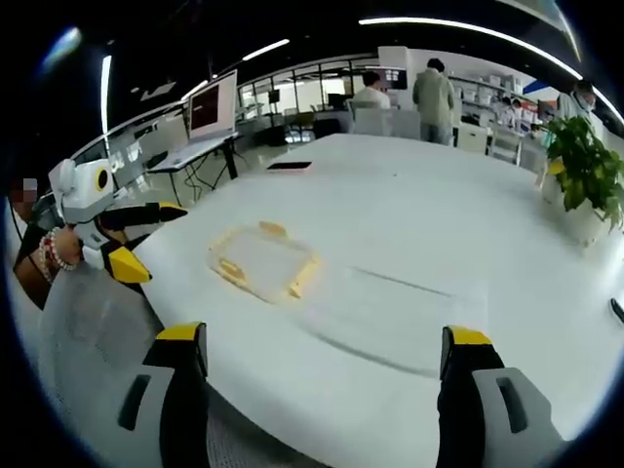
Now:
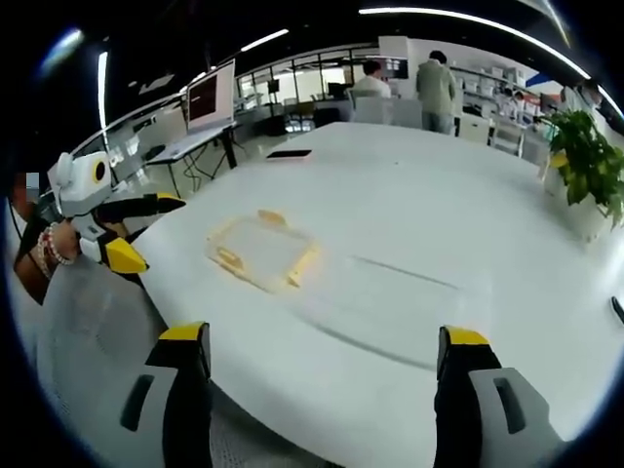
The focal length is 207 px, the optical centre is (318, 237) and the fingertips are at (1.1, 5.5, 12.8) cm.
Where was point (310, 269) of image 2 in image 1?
[310, 280]
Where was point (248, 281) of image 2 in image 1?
[249, 291]
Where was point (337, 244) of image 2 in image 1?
[337, 255]
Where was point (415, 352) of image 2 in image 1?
[417, 360]
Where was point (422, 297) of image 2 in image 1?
[422, 307]
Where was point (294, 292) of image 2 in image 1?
[296, 302]
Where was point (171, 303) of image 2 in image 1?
[172, 312]
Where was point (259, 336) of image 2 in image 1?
[260, 346]
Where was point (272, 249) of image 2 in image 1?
[273, 260]
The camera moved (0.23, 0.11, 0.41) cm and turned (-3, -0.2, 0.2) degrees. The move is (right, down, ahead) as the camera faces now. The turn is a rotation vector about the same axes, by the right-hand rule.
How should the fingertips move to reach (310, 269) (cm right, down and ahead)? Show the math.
Match in image 1: (310, 280)
Lens distortion: small
Without the rotation = (310, 280) rotated by (3, 0.2, -0.2) degrees = (311, 269)
Parallax in x = 311 - 310 = 1 px, too small to triangulate
Estimated depth ≈ 26.9 cm
Right of the camera = (x - centre x) * depth / focal length = (310 - 318) * 26.9 / 207 = -1.0 cm
Down from the camera = (y - centre y) * depth / focal length = (269 - 237) * 26.9 / 207 = 4.2 cm
From the fingertips = (right, down, depth) - fingertips = (-1.0, 4.2, 26.9) - (1.1, 5.5, 12.8) = (-2.1, -1.3, 14.1) cm
Would the fingertips close on that exact spot? no
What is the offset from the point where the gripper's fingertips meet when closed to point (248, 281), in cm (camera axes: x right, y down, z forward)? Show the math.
Match in image 1: (249, 291)
Lens distortion: small
Without the rotation = (249, 291) rotated by (3, 0.2, -0.2) degrees = (251, 280)
Parallax in x = 251 - 248 = 3 px, too small to triangulate
Estimated depth ≈ 26.3 cm
Right of the camera ≈ -9.4 cm
Down from the camera ≈ 6.0 cm
From the fingertips = (right, down, depth) - fingertips = (-9.4, 6.0, 26.3) - (1.1, 5.5, 12.8) = (-10.5, 0.5, 13.5) cm
Would the fingertips close on that exact spot? no
